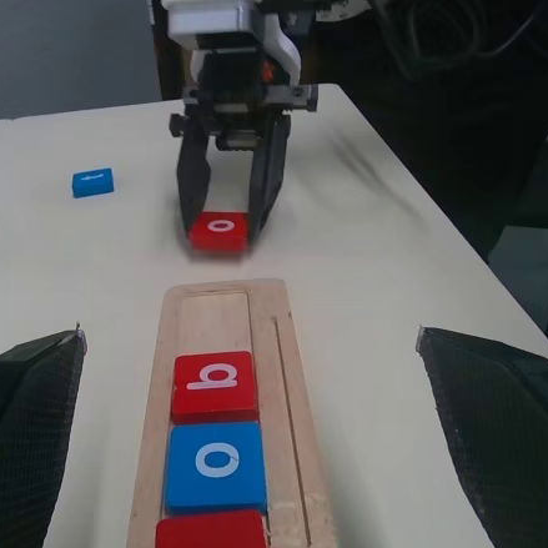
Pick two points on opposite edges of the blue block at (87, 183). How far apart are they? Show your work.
Physical size ≈ 3.1 cm
Edge pixels: (71, 187), (113, 179)
Apparent size = √((113 - 71)² + (187 - 179)²) = 43 px
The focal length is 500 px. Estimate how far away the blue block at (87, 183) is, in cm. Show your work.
Depth = focal length · physical size / apparent size = 500 · 3.1 / 43 = 36.0 cm
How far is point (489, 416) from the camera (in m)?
0.080
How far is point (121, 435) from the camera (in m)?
0.180
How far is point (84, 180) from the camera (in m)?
0.366
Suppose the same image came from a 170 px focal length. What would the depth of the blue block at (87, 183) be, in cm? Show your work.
Depth = focal length · physical size / apparent size = 170 · 3.1 / 43 = 12.3 cm
